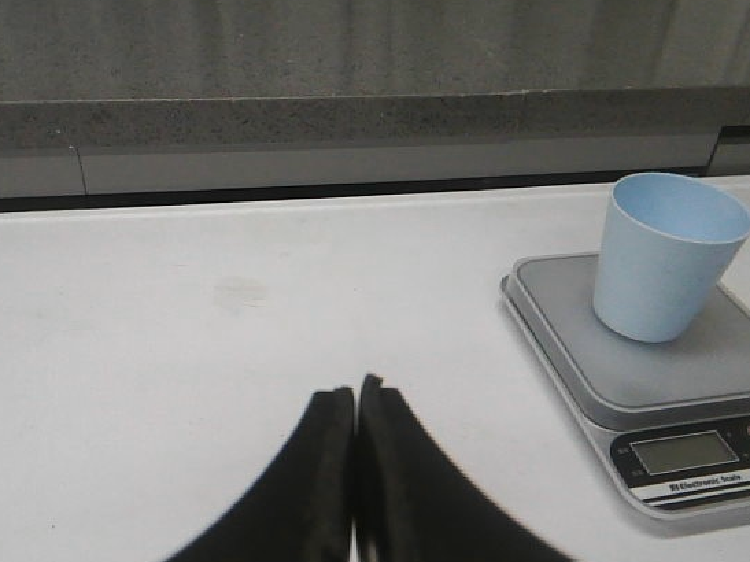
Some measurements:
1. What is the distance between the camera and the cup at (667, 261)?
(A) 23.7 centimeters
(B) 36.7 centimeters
(B)
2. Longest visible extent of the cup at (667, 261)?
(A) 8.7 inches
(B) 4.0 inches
(B)
